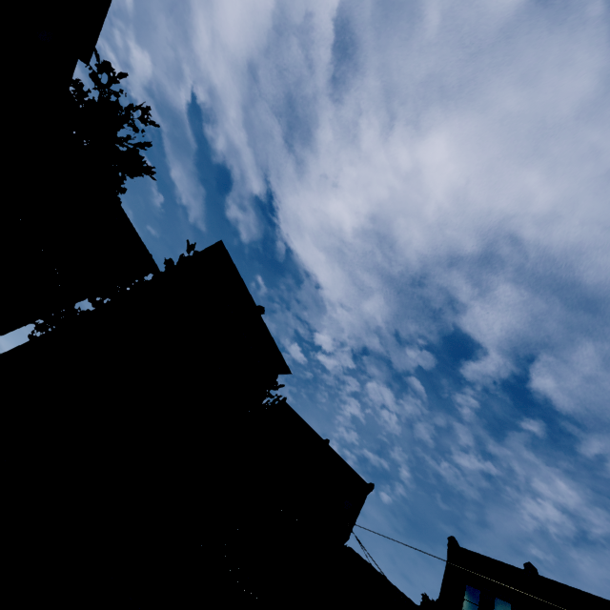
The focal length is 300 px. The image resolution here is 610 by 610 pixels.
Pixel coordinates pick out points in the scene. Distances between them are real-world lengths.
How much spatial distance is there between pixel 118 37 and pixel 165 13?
44.6 feet

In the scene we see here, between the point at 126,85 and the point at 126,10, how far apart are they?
16.2m

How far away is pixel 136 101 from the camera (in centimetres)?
7969

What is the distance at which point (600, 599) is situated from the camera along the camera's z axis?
1817cm

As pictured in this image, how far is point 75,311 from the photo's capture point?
11.7m

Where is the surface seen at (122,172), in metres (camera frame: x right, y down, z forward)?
(-7.95, -5.75, 13.29)

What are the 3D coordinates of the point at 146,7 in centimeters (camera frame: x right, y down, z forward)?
(-3935, -7385, 7562)

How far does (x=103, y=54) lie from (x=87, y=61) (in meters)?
77.3

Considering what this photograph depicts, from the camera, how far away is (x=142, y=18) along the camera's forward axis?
76.0m

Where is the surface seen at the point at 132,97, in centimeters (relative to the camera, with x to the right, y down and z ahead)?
(-4477, -5365, 7894)

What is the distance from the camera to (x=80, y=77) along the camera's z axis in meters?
72.7

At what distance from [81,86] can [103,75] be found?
89089 millimetres

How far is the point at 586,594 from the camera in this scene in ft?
61.1

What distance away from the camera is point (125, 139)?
12727 mm

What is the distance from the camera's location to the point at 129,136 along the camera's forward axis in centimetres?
1325

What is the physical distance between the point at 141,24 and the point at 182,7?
1174 cm

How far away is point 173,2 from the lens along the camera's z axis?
255 ft
